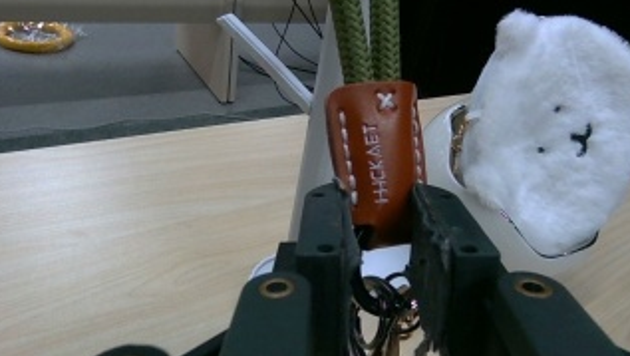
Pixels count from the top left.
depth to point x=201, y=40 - 1.825 metres
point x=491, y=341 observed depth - 0.071 metres
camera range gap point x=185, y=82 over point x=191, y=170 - 1.509 metres
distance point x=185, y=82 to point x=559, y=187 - 1.803 metres
